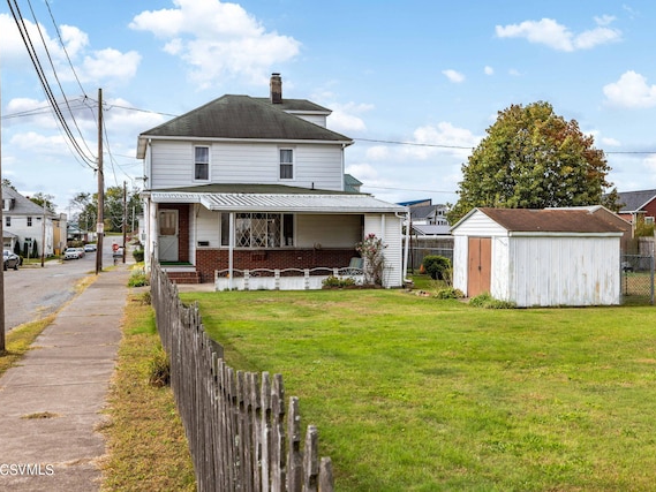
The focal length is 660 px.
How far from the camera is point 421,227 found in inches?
2553

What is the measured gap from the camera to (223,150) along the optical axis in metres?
27.6

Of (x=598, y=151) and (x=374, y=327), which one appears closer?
(x=374, y=327)

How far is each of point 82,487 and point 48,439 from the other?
141 cm

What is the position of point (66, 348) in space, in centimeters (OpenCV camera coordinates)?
(-448, 175, 1131)

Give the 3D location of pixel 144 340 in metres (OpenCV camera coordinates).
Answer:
(-3.32, 1.71, 11.98)

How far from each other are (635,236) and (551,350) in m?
32.3

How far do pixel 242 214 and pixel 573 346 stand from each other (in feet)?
50.3

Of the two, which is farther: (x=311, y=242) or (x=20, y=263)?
(x=20, y=263)

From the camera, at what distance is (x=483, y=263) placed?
63.6 feet

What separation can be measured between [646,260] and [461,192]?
13.6m

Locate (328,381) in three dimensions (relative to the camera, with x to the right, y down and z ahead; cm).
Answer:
(0, 174, 848)

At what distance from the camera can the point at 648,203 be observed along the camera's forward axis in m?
61.7

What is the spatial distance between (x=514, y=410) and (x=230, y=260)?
15564mm

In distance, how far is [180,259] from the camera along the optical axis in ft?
87.2

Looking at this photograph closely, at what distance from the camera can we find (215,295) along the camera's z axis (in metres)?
20.5

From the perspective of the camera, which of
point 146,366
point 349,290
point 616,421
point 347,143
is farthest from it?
point 347,143

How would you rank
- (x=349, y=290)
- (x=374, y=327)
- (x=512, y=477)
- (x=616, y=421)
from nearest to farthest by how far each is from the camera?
(x=512, y=477) < (x=616, y=421) < (x=374, y=327) < (x=349, y=290)

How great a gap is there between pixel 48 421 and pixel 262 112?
2424 cm

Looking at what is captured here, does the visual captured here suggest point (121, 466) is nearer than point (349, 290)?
Yes

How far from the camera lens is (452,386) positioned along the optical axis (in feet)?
27.4

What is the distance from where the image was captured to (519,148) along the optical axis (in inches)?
1706

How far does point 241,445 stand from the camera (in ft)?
11.6
